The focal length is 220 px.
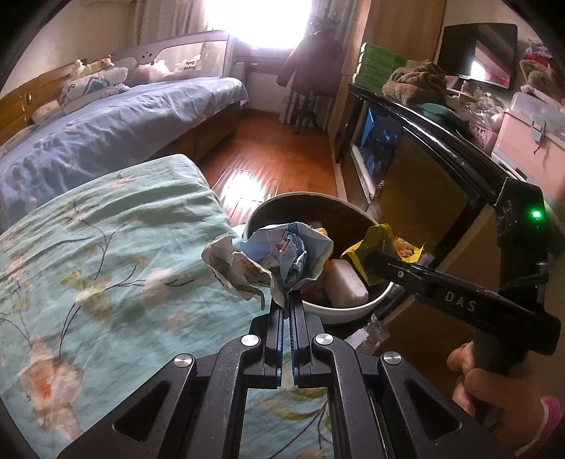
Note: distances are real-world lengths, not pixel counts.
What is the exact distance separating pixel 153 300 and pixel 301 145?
1879 millimetres

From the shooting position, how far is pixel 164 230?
236 mm

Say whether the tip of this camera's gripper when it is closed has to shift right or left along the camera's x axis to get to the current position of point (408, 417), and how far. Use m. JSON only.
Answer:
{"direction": "right", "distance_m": 0.034}

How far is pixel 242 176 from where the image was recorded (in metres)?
1.34

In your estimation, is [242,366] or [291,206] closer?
[242,366]

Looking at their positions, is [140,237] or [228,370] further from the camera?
[140,237]

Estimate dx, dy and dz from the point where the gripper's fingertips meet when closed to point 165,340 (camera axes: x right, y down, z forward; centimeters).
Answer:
(-10.2, 4.7, 2.9)

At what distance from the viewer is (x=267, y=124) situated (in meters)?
2.06

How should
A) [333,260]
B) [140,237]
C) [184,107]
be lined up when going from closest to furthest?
[140,237] < [333,260] < [184,107]

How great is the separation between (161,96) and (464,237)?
110.6cm

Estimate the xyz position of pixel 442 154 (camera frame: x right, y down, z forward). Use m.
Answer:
(0.325, -0.188, 0.353)

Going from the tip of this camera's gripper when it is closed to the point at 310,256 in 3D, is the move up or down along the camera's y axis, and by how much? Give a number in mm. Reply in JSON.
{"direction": "up", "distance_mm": 28}

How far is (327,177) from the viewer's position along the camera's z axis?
149.8cm

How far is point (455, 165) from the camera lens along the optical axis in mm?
312

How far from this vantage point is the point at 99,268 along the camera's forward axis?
18.5 centimetres

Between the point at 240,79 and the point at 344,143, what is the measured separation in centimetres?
136.6

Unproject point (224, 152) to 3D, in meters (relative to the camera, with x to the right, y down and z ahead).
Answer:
(-0.454, -0.681, 1.517)

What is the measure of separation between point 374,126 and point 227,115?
1.04 meters

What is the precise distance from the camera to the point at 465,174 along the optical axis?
28.5 centimetres

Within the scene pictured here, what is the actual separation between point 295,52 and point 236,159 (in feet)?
3.85

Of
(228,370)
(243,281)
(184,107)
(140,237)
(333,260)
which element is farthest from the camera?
(184,107)

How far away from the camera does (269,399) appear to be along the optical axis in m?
0.15

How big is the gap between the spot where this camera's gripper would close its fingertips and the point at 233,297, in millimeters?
83

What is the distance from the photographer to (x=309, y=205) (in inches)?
14.88

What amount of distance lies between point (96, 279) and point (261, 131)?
2.02 m

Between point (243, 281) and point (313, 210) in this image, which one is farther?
point (313, 210)

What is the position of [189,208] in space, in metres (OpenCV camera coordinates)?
(-0.121, -0.045, 0.261)
